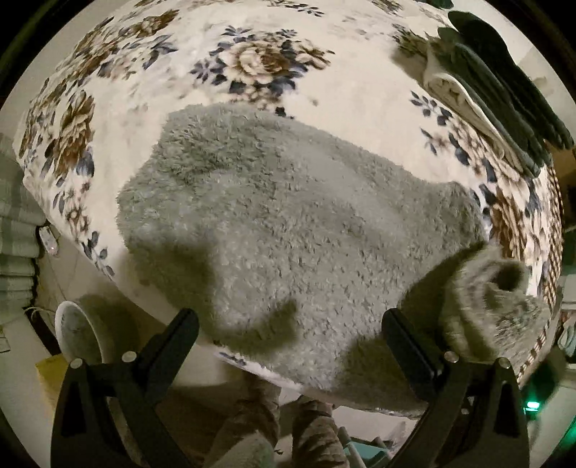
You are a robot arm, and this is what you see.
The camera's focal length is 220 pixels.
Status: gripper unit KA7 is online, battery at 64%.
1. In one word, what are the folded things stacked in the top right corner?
Towels
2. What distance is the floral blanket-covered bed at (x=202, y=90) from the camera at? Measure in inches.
8.2 inches
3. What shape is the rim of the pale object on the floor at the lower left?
Its rim is a rounded oval.
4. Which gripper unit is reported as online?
Unit KA7
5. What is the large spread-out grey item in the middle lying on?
It is lying on a cream sheet with a floral pattern.
